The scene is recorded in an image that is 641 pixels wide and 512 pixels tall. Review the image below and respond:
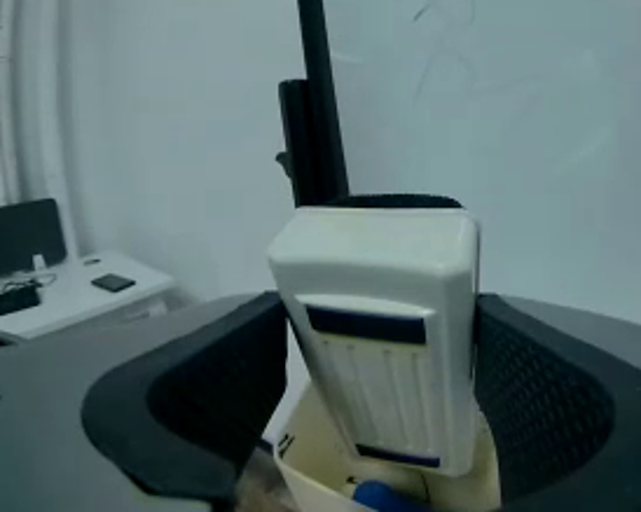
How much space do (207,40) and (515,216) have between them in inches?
35.21

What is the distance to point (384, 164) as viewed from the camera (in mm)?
194

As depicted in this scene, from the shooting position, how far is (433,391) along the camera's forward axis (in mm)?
96

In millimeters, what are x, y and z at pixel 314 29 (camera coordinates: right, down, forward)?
(-8, -138, 189)

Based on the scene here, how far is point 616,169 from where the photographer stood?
4.63 inches

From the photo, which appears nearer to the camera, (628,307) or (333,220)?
(333,220)

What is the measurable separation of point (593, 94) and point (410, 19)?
100mm

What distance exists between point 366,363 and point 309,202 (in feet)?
0.485

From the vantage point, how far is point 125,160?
48.57 inches

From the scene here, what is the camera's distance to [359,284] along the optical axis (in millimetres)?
85

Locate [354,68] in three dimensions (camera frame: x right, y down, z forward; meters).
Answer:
(0.017, -0.106, 0.184)

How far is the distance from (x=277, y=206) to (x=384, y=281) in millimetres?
730

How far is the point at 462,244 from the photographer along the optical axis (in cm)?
7.9

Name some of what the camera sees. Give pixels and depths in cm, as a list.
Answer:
- eraser [375, 326]: 8.7 cm

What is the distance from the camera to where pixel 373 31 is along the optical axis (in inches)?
6.54

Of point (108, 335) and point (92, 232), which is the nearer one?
point (108, 335)

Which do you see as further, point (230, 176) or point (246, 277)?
point (246, 277)

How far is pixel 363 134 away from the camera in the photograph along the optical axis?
0.643 ft
